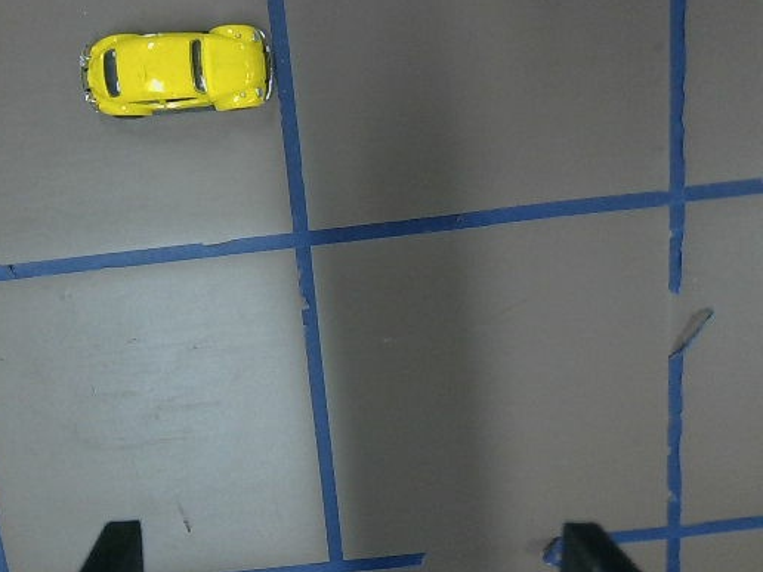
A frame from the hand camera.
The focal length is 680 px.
The gripper needs to line up with the yellow beetle car at pixel (136, 74); what side-to-side move does that take? Use cm. Tell me briefly. Answer: Estimate: 10.4 cm left.
Determine if the end effector, advanced 47 cm along its pointing direction, would still be short of the yellow beetle car at pixel (136, 74). Yes or no? Answer: No.
